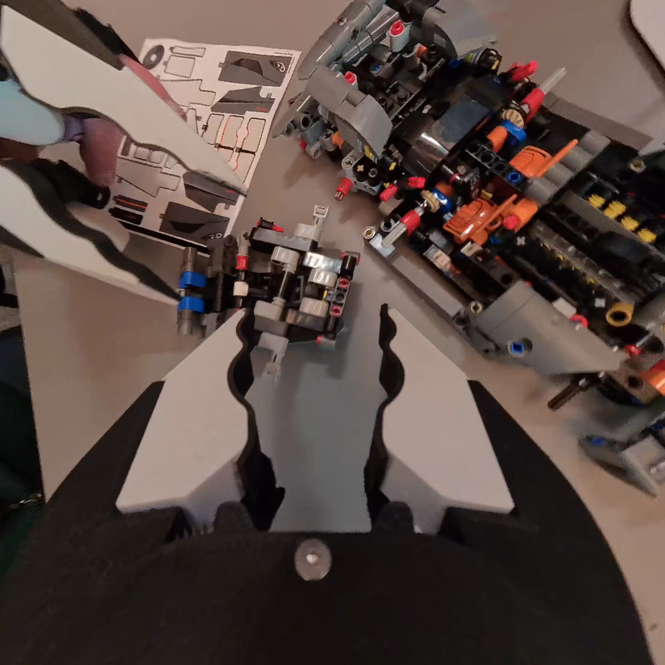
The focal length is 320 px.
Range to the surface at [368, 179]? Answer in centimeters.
18.4cm
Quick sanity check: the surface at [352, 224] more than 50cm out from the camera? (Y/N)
N
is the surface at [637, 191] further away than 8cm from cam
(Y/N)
Y
